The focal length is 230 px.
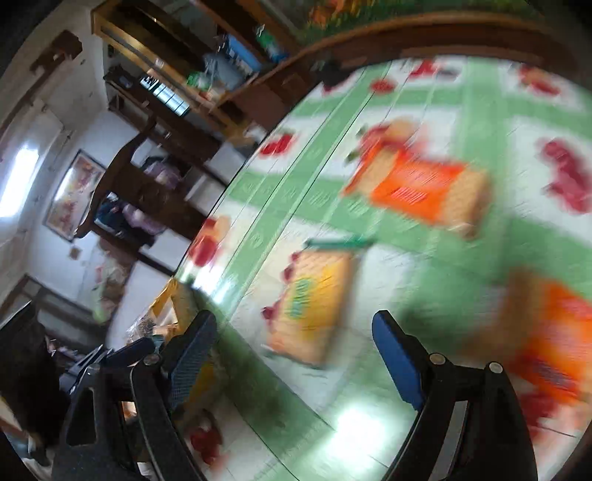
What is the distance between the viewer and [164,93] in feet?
9.46

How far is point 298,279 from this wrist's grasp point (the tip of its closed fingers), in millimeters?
46

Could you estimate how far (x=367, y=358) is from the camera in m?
0.13

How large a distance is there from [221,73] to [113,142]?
11.757 feet

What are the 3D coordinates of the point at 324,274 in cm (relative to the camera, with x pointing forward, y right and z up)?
(16.4, 2.3, -1.8)

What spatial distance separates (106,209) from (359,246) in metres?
3.22

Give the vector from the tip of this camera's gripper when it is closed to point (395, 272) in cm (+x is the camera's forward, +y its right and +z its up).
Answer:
(1.8, 7.0, 2.1)

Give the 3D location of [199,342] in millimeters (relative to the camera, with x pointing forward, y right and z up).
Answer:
(89, -42, -41)

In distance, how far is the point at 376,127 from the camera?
22.8cm

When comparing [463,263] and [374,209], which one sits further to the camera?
[374,209]

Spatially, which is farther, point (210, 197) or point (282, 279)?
point (210, 197)

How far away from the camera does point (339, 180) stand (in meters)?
0.22

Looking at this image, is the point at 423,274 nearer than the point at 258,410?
Yes

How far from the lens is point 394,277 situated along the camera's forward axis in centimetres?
14.7

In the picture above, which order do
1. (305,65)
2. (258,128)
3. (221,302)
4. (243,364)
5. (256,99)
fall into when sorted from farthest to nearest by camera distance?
(258,128) → (256,99) → (305,65) → (221,302) → (243,364)

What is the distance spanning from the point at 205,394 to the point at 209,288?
0.451ft

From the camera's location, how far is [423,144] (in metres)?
0.18

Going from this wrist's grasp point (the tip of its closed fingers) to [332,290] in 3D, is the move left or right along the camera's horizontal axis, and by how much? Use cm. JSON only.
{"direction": "right", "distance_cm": 2.6}

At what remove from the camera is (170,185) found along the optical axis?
2.74m

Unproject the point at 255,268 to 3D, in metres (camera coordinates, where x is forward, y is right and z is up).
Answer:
(0.239, -0.040, -0.020)

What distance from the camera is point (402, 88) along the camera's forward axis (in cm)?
23.3

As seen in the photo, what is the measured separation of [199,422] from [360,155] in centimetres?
34.3

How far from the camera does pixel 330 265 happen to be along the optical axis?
16.5 cm

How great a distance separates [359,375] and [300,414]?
5.5cm

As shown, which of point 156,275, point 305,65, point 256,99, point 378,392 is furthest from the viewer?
point 156,275

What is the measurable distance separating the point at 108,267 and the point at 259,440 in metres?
4.03

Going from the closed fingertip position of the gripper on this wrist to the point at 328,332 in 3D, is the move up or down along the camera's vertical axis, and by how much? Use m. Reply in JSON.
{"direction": "down", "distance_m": 0.021}
